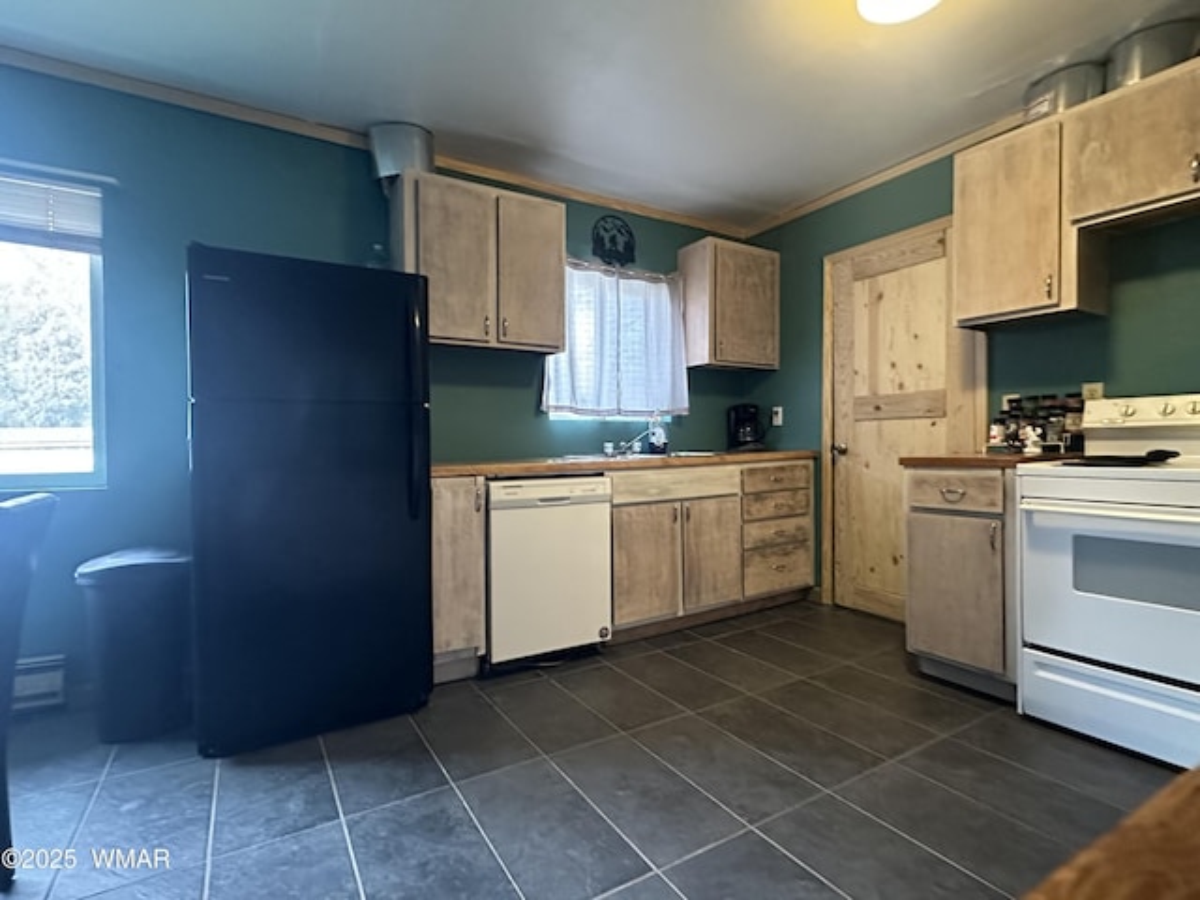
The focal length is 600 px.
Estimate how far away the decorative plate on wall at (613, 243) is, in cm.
367.8
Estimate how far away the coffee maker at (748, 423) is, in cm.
407.8
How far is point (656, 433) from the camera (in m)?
3.666
